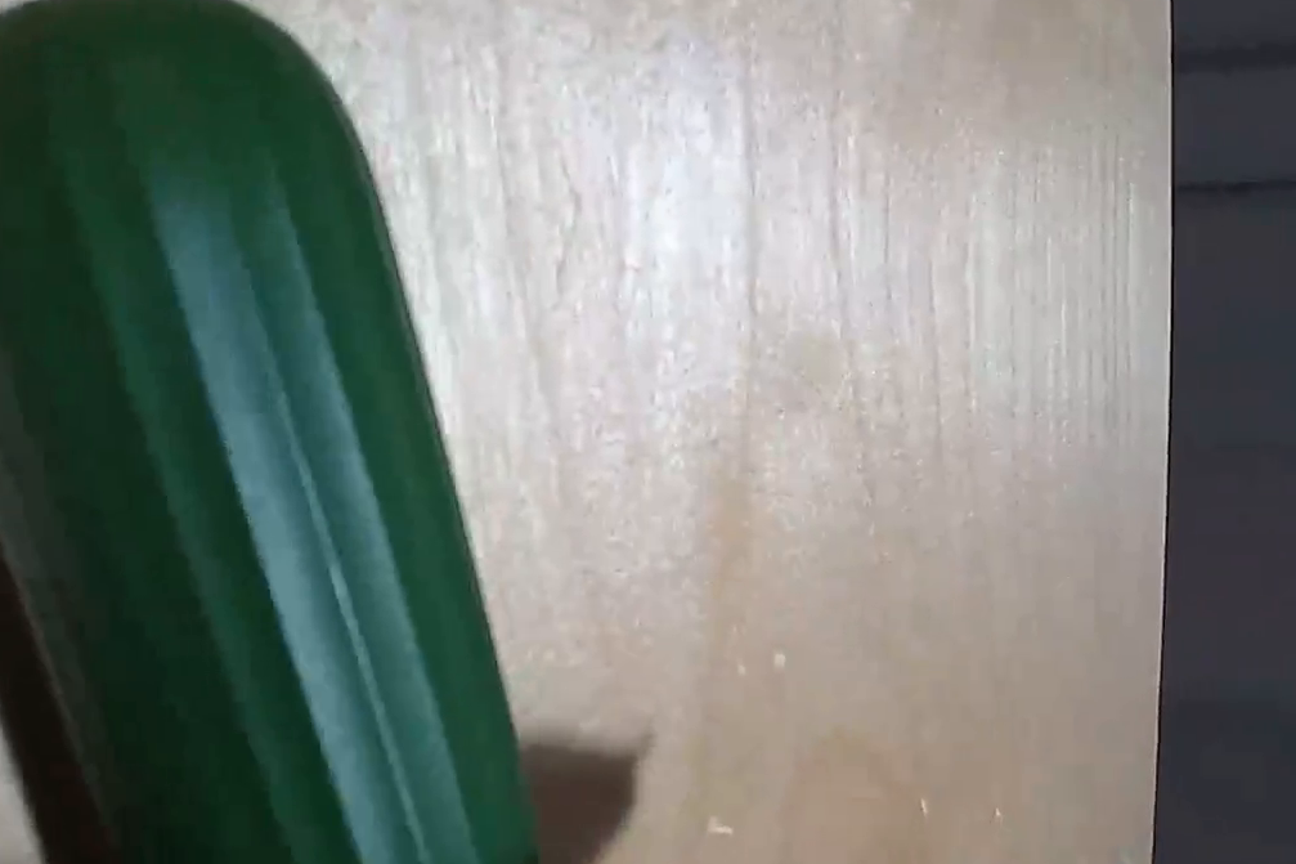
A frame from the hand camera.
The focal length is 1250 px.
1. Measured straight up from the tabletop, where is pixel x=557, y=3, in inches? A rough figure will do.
0 inches
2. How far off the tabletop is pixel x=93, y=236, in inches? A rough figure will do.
1 inch
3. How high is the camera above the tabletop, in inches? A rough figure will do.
4 inches
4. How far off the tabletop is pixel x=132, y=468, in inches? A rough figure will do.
1 inch
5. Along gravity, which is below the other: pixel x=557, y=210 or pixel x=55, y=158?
pixel x=557, y=210
